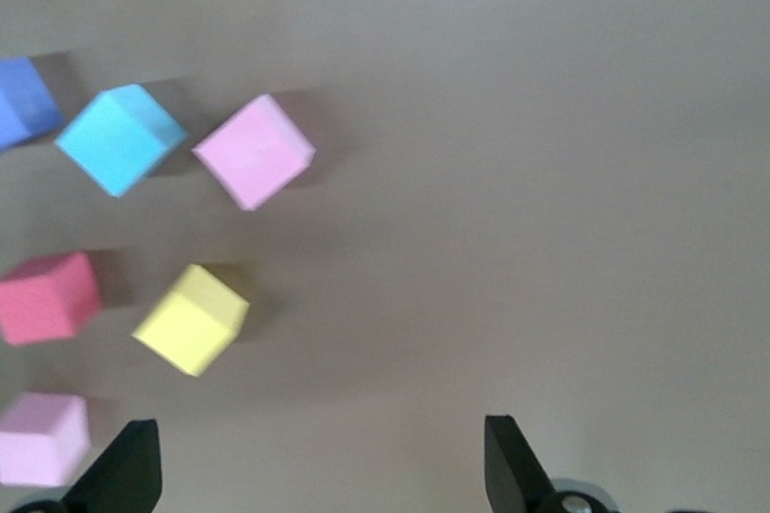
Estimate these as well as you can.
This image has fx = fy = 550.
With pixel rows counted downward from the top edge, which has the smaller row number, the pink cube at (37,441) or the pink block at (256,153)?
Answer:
the pink block
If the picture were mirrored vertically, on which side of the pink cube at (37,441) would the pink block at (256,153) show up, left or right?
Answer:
right
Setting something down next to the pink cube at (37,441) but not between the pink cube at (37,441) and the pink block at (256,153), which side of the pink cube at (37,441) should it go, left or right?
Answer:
left
